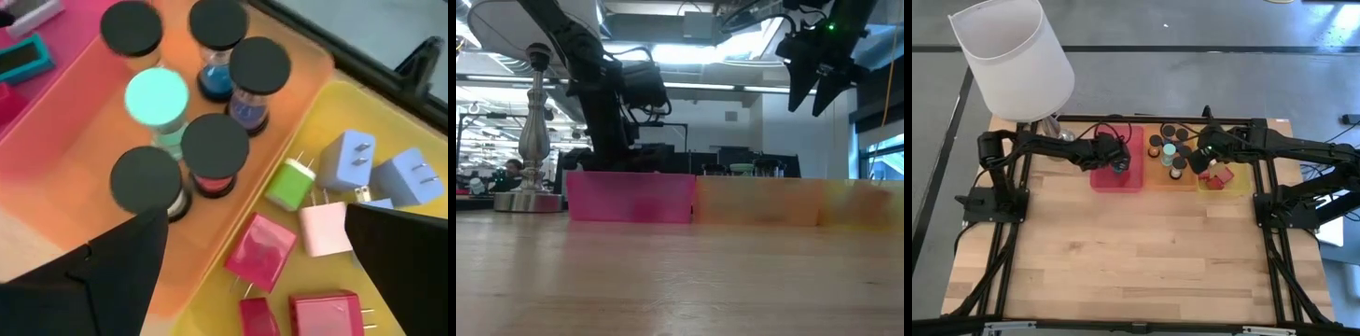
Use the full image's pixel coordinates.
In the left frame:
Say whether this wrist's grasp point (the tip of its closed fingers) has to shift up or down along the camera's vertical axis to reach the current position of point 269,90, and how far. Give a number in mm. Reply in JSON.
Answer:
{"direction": "up", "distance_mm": 73}

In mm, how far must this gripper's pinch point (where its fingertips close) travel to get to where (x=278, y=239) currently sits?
163

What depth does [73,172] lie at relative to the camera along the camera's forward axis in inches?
11.77

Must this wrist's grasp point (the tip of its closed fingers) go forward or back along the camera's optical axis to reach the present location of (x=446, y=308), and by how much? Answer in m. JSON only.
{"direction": "back", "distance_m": 0.046}

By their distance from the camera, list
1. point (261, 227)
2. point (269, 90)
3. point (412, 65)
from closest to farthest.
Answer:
1. point (269, 90)
2. point (261, 227)
3. point (412, 65)

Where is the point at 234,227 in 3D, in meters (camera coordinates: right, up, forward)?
(0.007, -0.044, 0.228)

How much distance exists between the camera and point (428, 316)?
6.9 cm

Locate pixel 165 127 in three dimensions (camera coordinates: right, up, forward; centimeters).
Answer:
(-4.1, 2.9, 21.8)

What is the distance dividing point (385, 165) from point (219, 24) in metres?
0.184

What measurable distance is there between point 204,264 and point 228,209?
0.184 ft

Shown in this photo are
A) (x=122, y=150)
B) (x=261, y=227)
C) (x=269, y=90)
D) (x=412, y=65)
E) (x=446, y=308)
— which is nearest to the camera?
(x=446, y=308)

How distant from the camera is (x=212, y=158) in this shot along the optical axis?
20.3 cm

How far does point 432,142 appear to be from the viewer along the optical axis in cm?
25.2

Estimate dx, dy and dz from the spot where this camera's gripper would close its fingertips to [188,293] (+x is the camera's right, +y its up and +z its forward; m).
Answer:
(-0.038, -0.072, 0.109)

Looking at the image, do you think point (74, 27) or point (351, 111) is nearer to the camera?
point (351, 111)

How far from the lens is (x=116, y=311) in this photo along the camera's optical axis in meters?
0.071

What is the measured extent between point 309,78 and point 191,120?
0.414 ft

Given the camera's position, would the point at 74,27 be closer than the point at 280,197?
No

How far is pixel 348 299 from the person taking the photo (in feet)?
0.824

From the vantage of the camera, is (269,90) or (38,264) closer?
(269,90)

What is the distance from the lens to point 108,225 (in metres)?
0.290

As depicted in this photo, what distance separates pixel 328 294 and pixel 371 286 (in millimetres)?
54

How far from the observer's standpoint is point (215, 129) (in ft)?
0.681

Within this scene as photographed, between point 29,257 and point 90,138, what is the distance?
0.404 ft

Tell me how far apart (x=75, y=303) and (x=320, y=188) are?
0.266m

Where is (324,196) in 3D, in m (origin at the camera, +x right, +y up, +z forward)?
(0.097, -0.028, 0.292)

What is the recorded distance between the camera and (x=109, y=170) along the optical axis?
30.1cm
